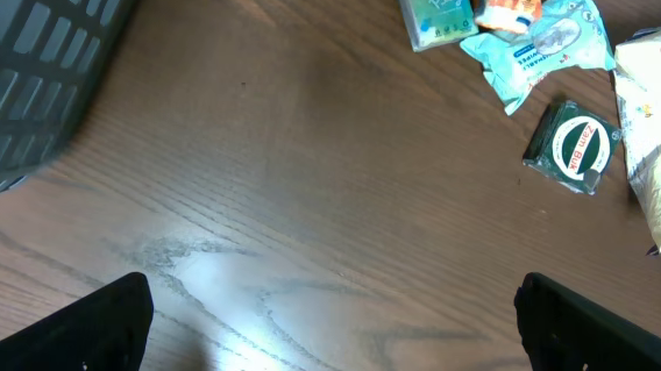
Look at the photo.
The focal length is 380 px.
[request] The dark green box width? [inches]
[reply] Close to 2.6 inches.
